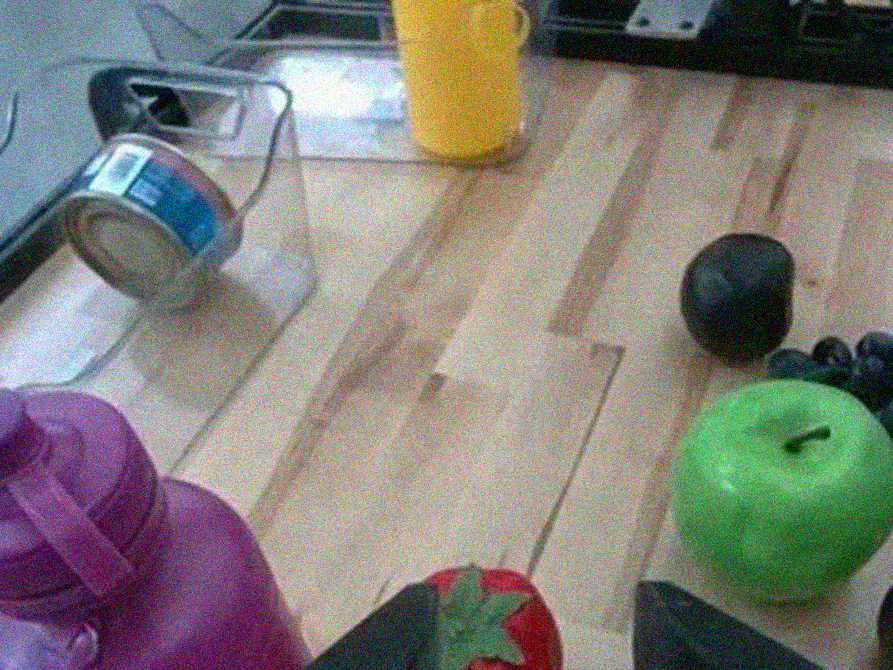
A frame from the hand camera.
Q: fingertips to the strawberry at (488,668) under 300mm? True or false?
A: True
